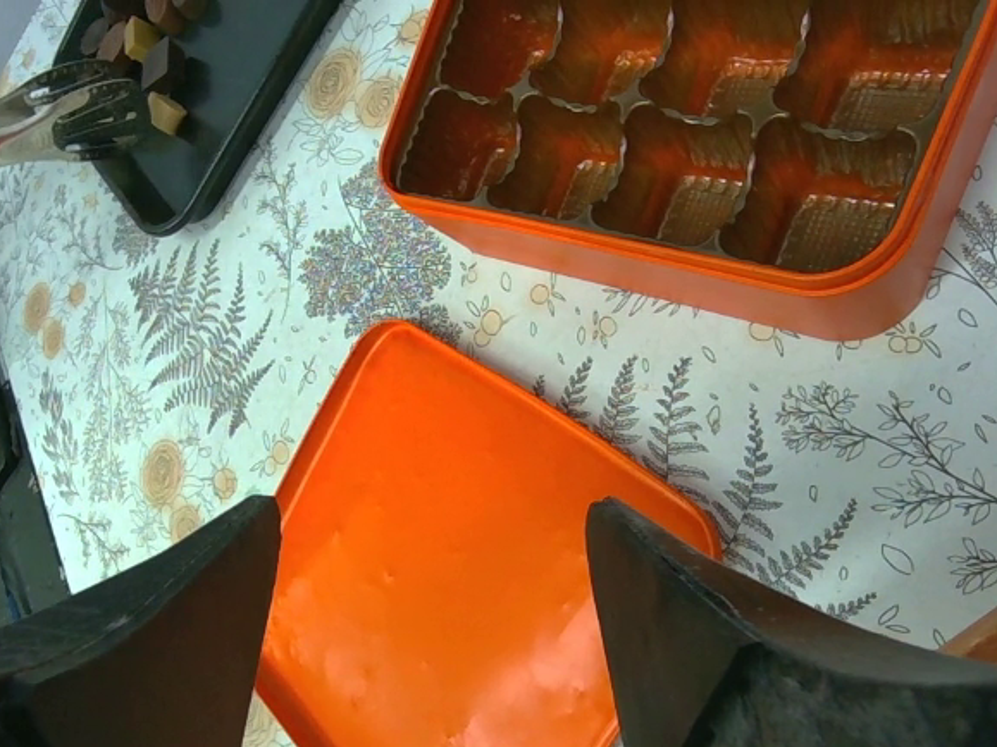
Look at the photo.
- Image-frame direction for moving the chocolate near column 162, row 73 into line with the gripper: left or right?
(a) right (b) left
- a
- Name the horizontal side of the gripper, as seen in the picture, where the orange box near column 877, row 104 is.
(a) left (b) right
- b
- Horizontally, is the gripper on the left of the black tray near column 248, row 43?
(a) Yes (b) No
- b
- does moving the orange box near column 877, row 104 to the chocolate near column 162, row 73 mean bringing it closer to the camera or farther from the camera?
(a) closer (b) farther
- b
